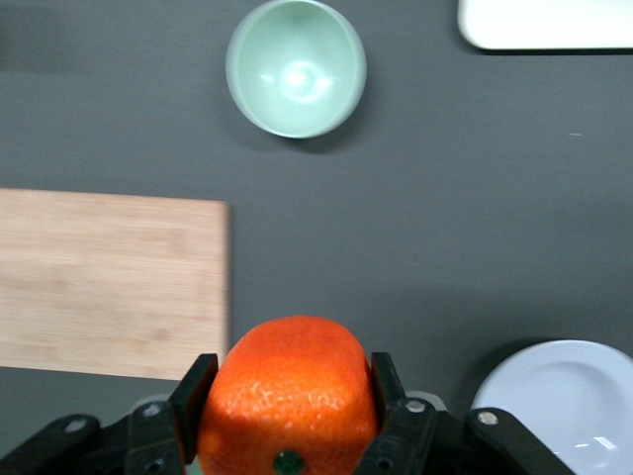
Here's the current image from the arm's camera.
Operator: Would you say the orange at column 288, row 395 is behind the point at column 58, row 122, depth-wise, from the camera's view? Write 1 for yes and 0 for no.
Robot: 0
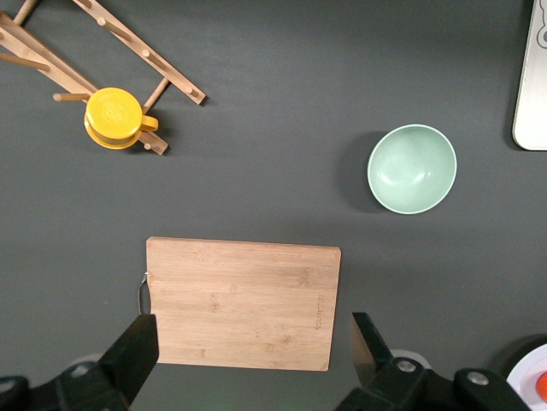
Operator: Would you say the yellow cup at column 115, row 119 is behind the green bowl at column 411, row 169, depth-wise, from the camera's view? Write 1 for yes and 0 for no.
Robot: 0
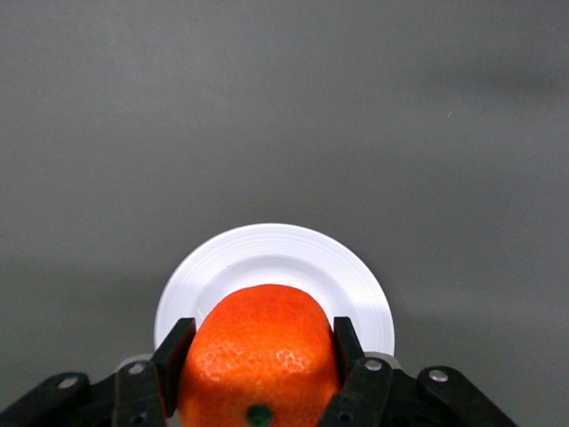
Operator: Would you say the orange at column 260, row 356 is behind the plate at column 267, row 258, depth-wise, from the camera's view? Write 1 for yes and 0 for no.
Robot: 0
